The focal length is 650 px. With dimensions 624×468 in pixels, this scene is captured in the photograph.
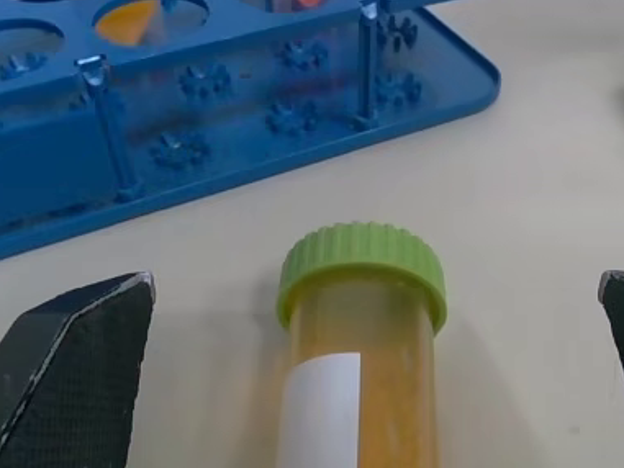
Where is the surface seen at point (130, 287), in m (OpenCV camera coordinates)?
(-0.026, 0.008, 0.093)

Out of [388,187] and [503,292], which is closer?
[503,292]

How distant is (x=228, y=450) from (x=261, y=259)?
52 mm

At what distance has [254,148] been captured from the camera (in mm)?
193

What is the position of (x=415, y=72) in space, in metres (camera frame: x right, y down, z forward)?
(0.034, -0.054, 0.219)

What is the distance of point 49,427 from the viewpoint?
0.219ft

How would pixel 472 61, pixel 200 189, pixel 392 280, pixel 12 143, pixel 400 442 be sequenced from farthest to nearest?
pixel 472 61, pixel 200 189, pixel 12 143, pixel 392 280, pixel 400 442

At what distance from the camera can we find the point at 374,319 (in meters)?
0.121

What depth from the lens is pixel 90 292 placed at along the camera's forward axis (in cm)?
8.6

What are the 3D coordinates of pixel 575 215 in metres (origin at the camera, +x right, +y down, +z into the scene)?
(0.071, -0.005, 0.176)

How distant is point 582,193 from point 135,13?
0.134m

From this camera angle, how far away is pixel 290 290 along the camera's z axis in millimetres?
132

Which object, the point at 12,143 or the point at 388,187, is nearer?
the point at 12,143

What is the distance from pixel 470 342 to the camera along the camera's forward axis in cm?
14.8

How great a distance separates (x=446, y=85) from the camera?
8.43 inches

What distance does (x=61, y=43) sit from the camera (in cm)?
16.0

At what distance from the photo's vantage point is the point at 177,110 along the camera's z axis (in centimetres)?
20.4

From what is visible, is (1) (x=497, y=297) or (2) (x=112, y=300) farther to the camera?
(1) (x=497, y=297)

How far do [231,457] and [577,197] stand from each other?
117 mm

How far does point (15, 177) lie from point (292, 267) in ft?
0.238

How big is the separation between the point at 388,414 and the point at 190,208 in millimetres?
94

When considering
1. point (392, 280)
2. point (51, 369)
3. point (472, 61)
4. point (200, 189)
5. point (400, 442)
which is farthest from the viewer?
point (472, 61)

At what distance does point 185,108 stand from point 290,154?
1.64 inches
